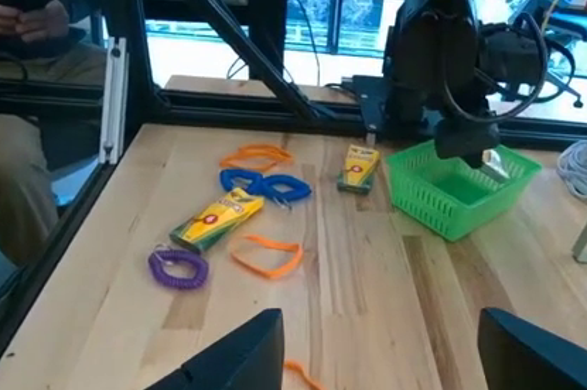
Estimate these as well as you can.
Q1. left or right: which way does the purple coil go to reach the green basket near (440,198)?
A1. Right.

Q2. For the green basket near (440,198) to reach the purple coil, which vertical direction in the image does it need to move?
A2. Down.

